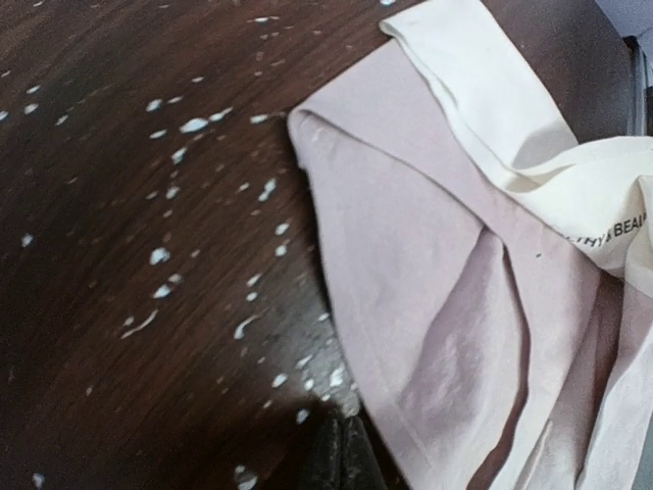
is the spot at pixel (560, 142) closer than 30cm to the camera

yep

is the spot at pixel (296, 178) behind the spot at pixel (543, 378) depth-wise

nope

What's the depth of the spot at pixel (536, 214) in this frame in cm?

13.3

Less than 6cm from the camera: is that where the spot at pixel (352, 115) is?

nope

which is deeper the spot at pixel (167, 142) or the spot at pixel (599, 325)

spot at pixel (599, 325)

